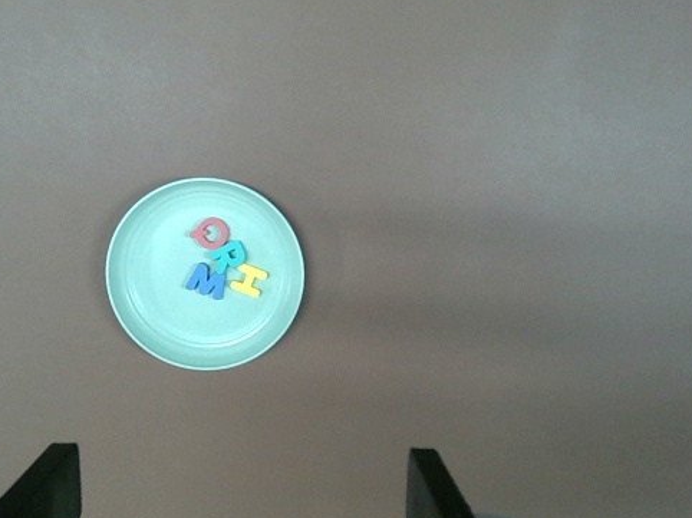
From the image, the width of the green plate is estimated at 20 centimetres.
